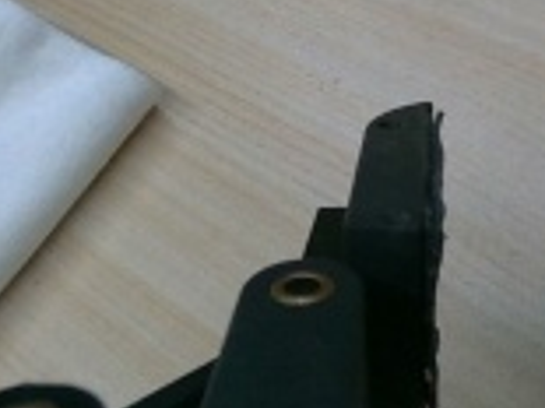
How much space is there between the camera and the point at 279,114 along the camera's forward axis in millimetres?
165

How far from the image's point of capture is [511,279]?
133 mm

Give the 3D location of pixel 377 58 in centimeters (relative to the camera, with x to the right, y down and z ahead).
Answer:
(2.3, -3.2, 16.5)

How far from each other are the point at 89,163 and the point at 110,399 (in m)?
0.046

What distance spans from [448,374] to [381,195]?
2.49 inches

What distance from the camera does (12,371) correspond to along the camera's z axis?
0.156 meters

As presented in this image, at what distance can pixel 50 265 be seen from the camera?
16.4 cm

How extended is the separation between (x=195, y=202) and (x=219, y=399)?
0.102 meters

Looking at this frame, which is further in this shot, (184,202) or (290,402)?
(184,202)

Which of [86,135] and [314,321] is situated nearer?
[314,321]

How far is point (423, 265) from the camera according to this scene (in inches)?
2.88

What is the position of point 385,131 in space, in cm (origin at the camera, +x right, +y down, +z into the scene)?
(1.3, -0.8, 8.9)

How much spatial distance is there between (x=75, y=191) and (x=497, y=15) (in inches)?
3.74

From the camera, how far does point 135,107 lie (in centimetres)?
16.6

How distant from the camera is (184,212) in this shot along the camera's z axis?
0.160 meters

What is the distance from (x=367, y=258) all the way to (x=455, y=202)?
0.242 feet

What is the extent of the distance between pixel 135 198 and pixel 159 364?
0.117 ft

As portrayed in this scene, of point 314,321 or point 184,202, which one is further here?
point 184,202

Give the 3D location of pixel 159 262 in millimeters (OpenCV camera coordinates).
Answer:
(-20, 11, 157)

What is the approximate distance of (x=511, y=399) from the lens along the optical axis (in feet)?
0.410

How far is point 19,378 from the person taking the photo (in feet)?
0.507
